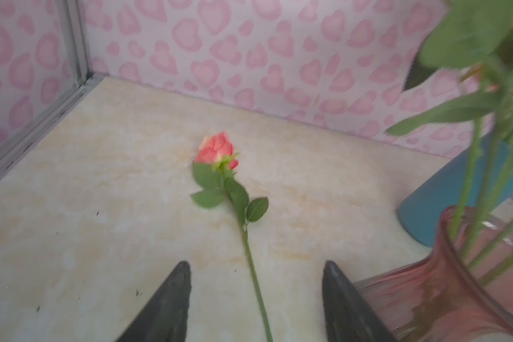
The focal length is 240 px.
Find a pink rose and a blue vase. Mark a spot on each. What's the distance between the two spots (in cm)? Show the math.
Pink rose: at (217, 149), depth ~ 43.7 cm
Blue vase: at (421, 208), depth ~ 44.2 cm
Difference across the image ~ 39.0 cm
Depth difference = 44.2 - 43.7 = 0.5 cm
Distance = sqrt(difference across the image**2 + depth difference**2) = sqrt(39.0**2 + 0.5**2) = 39.0 cm
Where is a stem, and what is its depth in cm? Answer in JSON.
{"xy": [243, 228], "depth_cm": 38.5}
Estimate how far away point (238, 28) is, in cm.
55.0
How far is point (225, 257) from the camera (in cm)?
34.6
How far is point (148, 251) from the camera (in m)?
0.326
